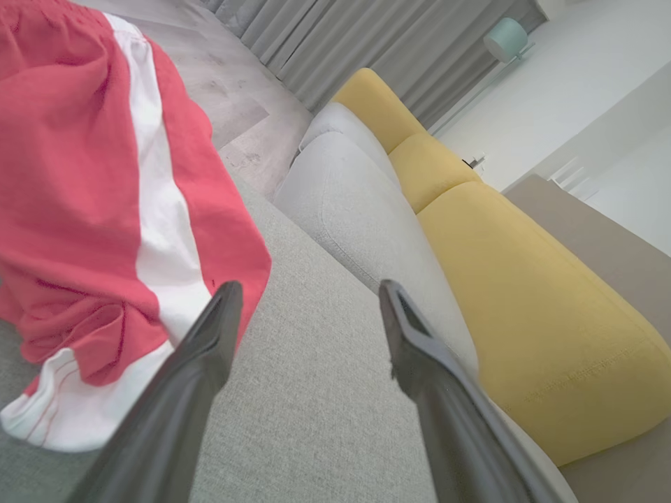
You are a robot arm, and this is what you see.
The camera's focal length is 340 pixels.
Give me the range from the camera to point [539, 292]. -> Estimated at 0.926 meters.
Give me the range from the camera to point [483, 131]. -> Estimated at 2.628 meters.
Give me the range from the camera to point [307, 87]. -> Estimated at 3.422 meters.
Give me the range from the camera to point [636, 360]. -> Estimated at 0.709 meters.
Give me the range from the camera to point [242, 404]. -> Estimated at 0.195 meters.
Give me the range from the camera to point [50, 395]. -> Estimated at 0.108 meters.
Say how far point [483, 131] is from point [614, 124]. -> I'd say 0.955 meters.
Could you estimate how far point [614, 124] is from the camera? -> 1.752 meters or so.
